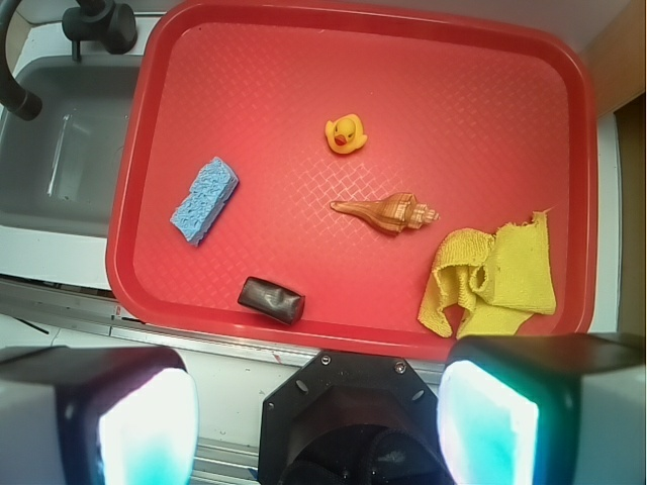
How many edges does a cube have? A cube has twelve edges.
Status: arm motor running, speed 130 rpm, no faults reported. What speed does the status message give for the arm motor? The arm motor speed is given as 130 rpm.
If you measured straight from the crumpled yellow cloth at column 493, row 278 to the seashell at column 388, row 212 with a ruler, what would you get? 0.095 metres
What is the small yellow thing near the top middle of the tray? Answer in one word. Duck
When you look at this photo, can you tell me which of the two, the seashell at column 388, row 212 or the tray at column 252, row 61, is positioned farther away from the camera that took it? the tray
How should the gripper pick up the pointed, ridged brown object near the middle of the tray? Gently, around its wider part
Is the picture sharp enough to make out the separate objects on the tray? Yes, it's reasonably sharp
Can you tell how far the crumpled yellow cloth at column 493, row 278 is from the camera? 0.251 metres
